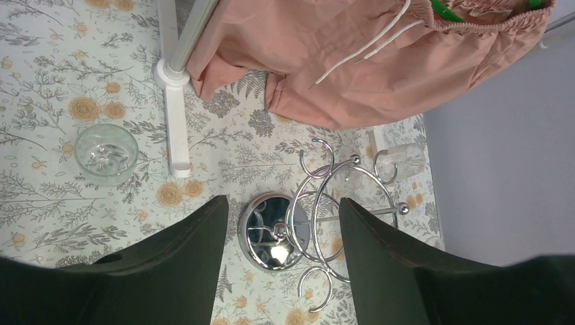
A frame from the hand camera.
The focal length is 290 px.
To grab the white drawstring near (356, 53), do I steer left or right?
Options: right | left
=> right
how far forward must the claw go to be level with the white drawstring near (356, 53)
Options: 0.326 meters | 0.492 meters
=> 0.326 meters
